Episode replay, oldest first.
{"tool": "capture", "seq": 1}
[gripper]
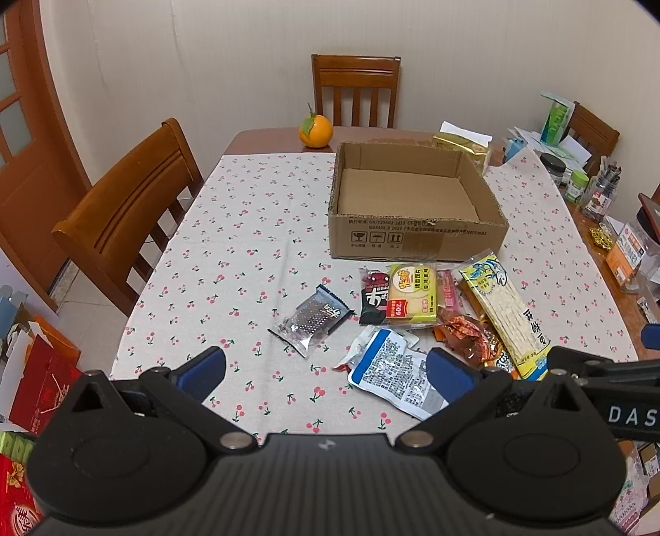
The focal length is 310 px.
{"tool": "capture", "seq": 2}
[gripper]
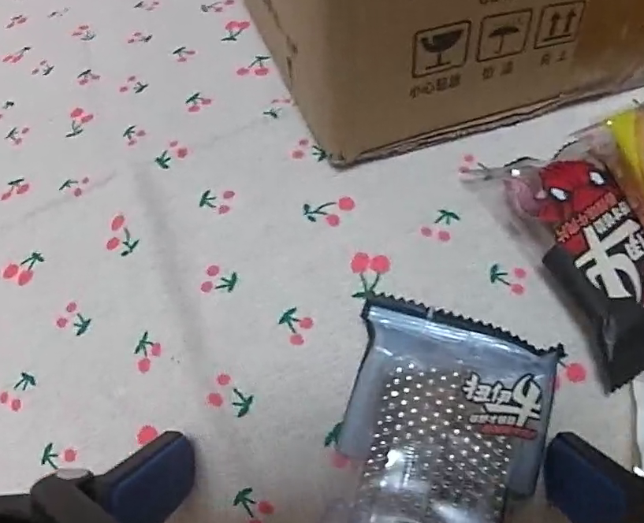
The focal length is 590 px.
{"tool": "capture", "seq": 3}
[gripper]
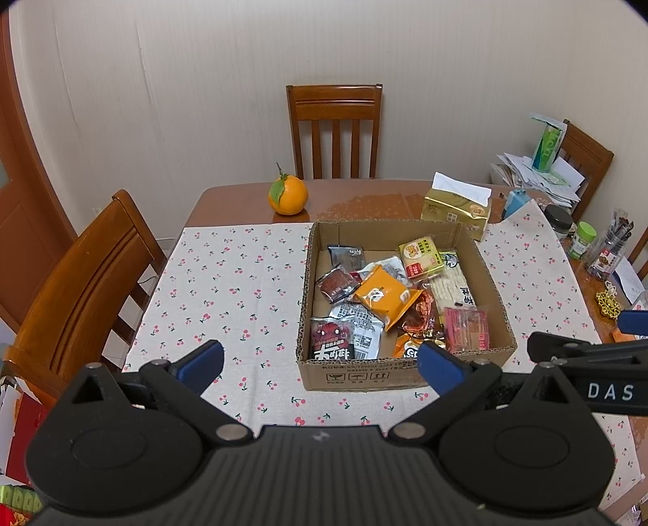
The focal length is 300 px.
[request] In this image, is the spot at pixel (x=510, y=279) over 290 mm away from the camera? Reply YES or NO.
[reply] YES
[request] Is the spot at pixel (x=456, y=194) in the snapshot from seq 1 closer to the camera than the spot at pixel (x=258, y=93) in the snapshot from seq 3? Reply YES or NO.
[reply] YES
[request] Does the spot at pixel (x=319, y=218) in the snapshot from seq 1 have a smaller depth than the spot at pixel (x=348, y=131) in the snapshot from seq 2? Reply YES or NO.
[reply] NO
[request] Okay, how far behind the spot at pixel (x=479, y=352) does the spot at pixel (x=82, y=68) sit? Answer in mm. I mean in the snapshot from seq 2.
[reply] 103 mm
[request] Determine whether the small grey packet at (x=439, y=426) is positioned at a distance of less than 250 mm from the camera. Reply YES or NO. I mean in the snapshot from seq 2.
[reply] YES
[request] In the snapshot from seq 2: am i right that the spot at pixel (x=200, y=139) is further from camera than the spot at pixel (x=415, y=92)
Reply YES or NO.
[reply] YES
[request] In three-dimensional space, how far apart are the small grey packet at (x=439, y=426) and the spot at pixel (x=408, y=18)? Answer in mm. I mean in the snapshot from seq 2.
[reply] 114 mm
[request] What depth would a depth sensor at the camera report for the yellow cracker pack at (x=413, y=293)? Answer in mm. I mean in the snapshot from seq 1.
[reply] 339 mm
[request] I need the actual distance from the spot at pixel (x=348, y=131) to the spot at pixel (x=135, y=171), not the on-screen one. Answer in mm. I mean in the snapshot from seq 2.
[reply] 83 mm
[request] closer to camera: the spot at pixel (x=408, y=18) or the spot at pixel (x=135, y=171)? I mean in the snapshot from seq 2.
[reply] The spot at pixel (x=408, y=18)
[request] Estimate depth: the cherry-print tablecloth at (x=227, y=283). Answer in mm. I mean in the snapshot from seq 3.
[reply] 474 mm
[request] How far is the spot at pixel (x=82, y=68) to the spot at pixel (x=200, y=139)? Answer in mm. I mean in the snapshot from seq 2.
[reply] 91 mm
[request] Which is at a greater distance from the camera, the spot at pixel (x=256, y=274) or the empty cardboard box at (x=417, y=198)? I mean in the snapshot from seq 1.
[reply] The empty cardboard box at (x=417, y=198)
